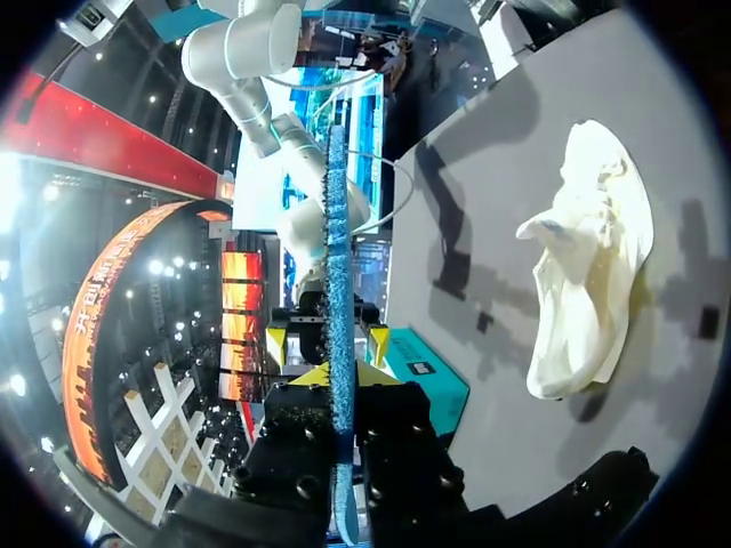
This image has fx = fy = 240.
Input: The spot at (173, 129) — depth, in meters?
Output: 3.51 metres
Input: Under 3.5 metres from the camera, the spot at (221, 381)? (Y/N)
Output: N
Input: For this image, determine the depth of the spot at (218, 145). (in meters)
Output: 5.29 metres
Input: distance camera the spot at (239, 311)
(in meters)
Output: 6.18 metres
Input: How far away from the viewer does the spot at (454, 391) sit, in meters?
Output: 0.41 metres
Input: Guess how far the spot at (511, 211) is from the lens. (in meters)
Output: 0.33 metres
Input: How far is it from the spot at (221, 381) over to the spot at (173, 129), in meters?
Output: 6.93 metres
